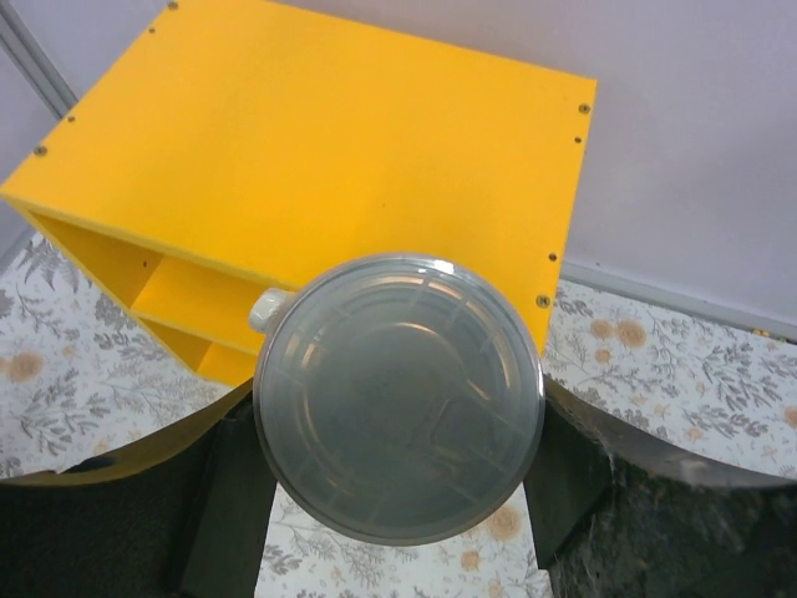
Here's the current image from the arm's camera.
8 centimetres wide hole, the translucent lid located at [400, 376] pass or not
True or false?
true
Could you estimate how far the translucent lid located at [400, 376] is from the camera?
approx. 11.1 centimetres
